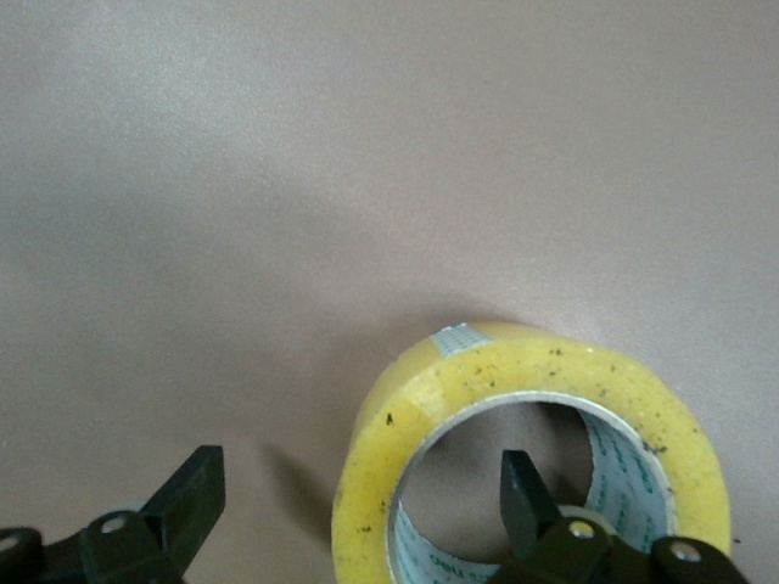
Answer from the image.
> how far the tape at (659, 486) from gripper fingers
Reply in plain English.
The distance from the fingertips to the tape at (659, 486) is 91 mm.
